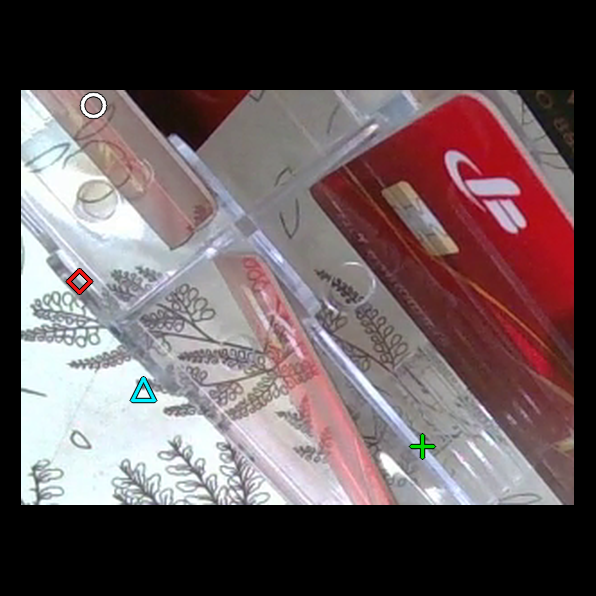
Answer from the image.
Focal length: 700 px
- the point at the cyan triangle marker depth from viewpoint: 14 centimetres
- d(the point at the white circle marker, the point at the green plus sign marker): 9 centimetres
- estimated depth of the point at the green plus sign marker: 14 centimetres
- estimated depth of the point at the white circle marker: 12 centimetres
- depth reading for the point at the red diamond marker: 13 centimetres
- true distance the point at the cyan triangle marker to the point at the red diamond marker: 2 centimetres
